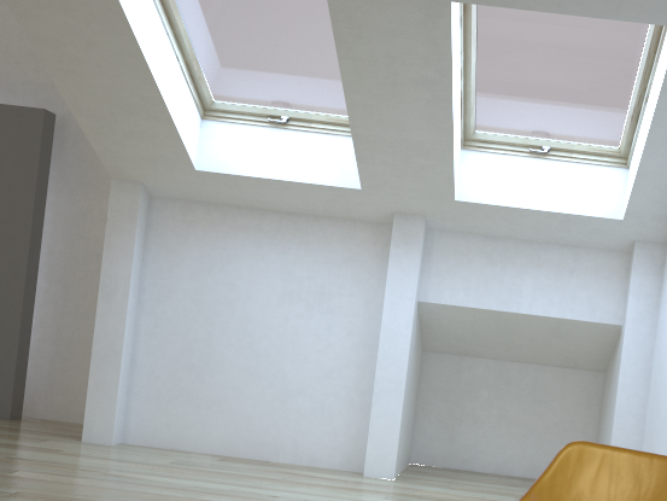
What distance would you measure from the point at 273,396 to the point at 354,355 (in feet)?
1.98

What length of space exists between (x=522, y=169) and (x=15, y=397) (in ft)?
13.3

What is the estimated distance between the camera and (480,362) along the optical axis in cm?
780

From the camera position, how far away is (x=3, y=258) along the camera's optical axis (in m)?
8.13

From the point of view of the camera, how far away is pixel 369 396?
23.2ft

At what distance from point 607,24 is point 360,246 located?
234 centimetres

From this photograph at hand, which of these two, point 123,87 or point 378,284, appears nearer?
point 123,87

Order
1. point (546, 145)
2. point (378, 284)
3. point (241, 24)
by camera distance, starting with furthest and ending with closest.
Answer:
point (378, 284), point (546, 145), point (241, 24)

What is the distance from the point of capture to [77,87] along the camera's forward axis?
6.39m

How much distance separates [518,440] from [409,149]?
102 inches

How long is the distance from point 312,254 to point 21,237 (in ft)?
7.44

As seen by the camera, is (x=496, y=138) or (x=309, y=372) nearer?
(x=496, y=138)

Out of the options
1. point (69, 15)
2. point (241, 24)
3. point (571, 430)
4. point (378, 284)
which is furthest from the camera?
point (571, 430)

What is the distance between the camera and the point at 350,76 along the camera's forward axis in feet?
18.9

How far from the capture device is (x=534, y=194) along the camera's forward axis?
6621 mm

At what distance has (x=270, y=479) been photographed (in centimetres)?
630

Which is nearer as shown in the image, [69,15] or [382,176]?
[69,15]

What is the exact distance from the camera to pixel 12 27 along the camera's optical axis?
8618mm

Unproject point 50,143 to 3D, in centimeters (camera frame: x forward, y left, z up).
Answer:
(831, 203, 76)

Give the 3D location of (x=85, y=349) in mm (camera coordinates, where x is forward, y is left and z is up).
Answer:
(8306, 1833, -751)

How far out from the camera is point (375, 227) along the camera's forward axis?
23.5 feet

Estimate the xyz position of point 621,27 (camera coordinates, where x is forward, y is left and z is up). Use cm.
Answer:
(555, -149, 116)

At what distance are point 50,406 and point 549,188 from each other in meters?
4.14
